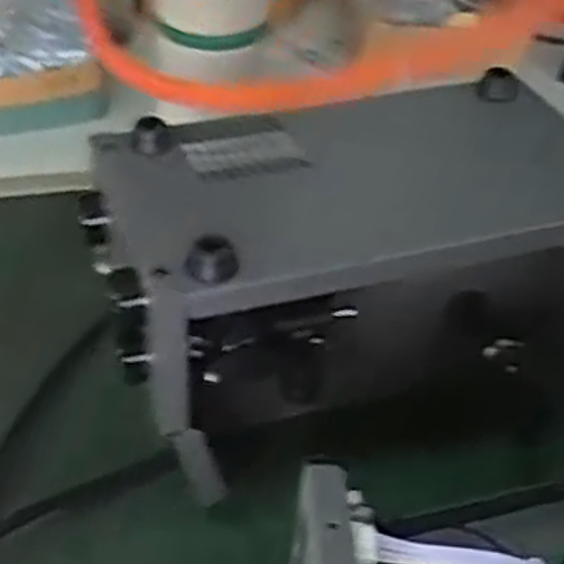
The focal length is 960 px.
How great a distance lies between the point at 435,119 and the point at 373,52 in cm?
42.5

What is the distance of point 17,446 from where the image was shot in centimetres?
56.8

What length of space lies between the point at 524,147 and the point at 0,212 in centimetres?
42.7

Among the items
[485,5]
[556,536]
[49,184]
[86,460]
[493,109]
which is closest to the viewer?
[556,536]

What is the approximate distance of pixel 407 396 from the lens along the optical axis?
0.619 m

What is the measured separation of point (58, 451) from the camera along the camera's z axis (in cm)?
56.5

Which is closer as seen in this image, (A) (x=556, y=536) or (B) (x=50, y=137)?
(A) (x=556, y=536)

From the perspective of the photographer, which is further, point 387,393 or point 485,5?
point 485,5

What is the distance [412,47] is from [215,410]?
56.8 cm

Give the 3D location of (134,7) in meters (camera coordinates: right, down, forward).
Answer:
(-0.152, -0.283, 1.003)

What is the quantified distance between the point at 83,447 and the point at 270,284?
193 millimetres

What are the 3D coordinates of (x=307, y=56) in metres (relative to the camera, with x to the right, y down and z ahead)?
(0.026, -0.228, 0.989)

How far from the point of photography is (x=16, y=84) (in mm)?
836

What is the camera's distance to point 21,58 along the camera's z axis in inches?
33.01

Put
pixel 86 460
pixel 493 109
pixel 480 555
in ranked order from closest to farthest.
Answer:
pixel 480 555
pixel 86 460
pixel 493 109

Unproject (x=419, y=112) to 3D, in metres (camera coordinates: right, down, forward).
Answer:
(0.086, -0.105, 0.608)

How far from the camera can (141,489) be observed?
21.86 inches

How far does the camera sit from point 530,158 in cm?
66.8

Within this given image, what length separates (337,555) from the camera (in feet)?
1.223

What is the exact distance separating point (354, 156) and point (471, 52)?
492 mm

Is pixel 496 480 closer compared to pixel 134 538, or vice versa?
pixel 134 538

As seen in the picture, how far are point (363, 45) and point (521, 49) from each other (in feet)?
0.666

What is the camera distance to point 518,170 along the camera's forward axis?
2.214 feet
